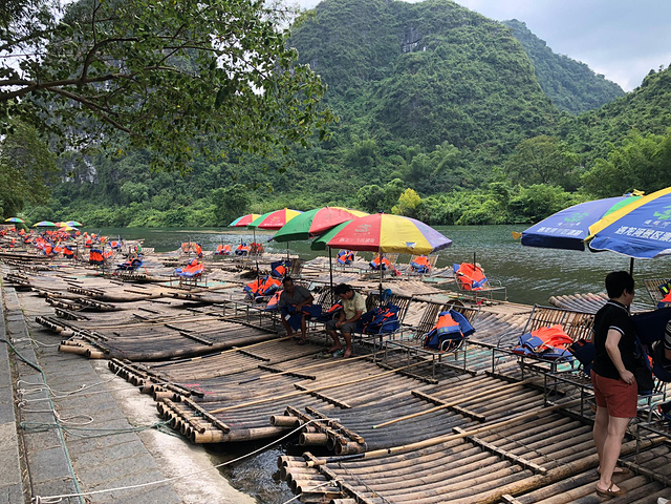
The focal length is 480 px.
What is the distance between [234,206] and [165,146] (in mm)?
56055

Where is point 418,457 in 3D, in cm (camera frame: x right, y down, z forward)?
(67, 165, 384)

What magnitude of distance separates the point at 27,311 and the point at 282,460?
8.13 metres

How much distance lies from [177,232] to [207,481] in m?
60.2

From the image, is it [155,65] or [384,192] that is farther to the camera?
[384,192]

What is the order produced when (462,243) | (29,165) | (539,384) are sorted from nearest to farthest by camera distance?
(539,384) → (29,165) → (462,243)

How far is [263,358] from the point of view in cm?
678

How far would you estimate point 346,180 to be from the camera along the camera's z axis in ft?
256

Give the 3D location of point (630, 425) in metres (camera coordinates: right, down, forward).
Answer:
(2.53, 1.49, 4.08)

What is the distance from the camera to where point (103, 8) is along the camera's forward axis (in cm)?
748

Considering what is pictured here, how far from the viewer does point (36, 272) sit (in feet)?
61.2

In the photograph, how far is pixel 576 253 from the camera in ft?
99.7

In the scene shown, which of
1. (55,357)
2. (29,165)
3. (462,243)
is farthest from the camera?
(462,243)

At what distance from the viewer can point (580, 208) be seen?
4816 mm

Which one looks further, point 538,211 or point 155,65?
point 538,211

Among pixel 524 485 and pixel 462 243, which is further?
pixel 462 243

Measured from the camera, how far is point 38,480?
3109mm

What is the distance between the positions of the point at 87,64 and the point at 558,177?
57966 millimetres

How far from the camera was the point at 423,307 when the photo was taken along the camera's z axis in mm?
11047

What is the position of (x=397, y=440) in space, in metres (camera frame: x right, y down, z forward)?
(0.53, 1.61, 4.07)

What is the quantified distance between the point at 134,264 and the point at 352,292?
1323 centimetres

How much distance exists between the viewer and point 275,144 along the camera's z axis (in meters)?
8.45

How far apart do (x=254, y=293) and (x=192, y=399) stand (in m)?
4.49
